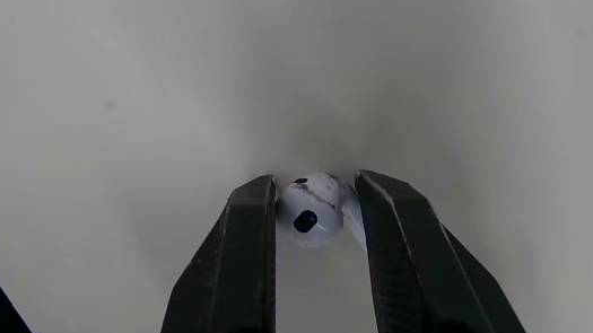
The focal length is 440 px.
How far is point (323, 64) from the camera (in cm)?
9.2
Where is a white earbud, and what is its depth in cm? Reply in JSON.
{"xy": [314, 204], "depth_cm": 9.5}
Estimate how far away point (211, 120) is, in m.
0.096
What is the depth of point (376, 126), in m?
0.097
